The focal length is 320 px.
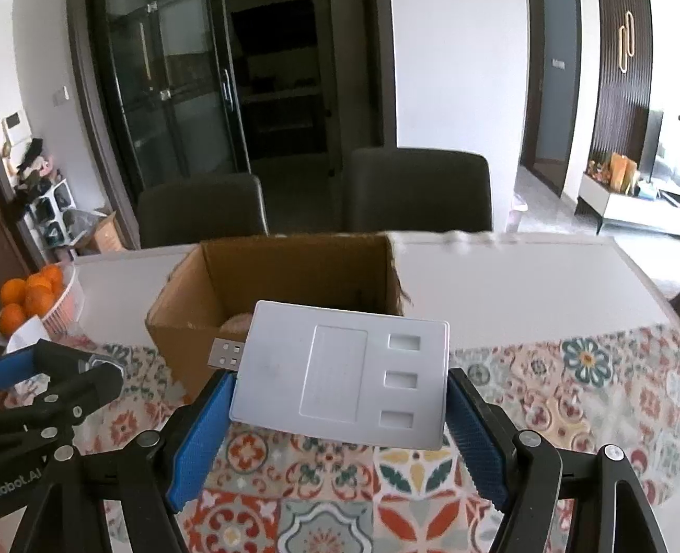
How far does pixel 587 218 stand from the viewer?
2.116 meters

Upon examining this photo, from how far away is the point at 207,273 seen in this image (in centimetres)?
39.4

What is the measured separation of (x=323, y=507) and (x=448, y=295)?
35.7 centimetres

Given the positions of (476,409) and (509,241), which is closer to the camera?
(476,409)

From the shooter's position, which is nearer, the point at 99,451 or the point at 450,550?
the point at 450,550

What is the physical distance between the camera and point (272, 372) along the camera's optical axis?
10.8 cm

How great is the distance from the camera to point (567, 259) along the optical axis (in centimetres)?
53.9

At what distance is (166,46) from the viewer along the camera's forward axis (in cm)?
109.4

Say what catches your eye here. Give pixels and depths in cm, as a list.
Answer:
- open cardboard box (281, 268): 38.5 cm
- tile-patterned runner (543, 399): 32.4 cm

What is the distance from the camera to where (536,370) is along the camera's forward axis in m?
0.360

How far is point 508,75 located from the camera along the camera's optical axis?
1.070 m

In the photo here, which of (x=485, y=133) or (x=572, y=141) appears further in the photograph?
(x=572, y=141)

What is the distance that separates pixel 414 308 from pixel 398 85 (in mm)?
1089

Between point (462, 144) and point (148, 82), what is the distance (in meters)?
1.571

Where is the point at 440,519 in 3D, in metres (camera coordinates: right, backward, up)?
(0.098, -0.237, -0.234)

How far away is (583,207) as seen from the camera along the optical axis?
2105 mm

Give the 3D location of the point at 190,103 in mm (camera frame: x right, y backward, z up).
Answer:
(-729, -1298, 854)

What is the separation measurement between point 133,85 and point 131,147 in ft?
1.163
